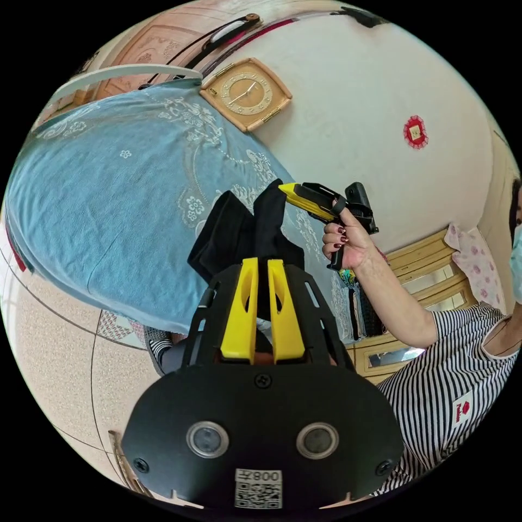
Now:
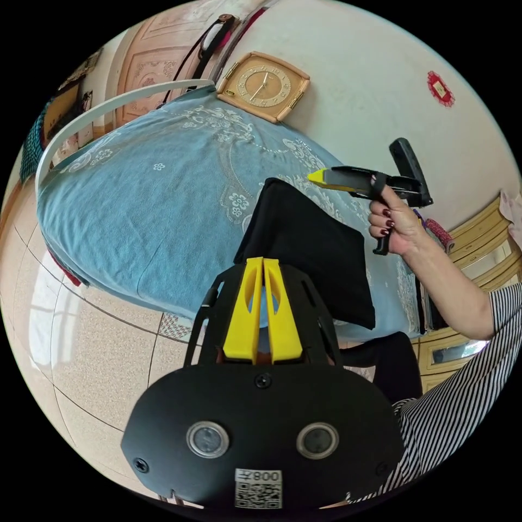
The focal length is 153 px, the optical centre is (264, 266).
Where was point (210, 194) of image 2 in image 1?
[169, 193]
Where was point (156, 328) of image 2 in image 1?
[94, 327]
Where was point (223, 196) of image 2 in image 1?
[181, 198]
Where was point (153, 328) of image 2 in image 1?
[91, 327]
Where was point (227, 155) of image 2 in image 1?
[191, 155]
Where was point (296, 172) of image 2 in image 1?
[252, 184]
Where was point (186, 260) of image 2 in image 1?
[140, 258]
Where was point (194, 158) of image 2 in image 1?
[161, 153]
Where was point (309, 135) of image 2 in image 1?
[271, 151]
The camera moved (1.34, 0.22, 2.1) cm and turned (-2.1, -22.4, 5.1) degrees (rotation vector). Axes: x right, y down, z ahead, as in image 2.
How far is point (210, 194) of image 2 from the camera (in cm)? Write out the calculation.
Same point in image 1: (169, 193)
Lens distortion: too large to triangulate
Depth ≈ 23.9 cm
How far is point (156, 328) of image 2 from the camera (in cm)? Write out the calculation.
Same point in image 1: (94, 327)
Lens distortion: too large to triangulate
Depth ≈ 53.5 cm
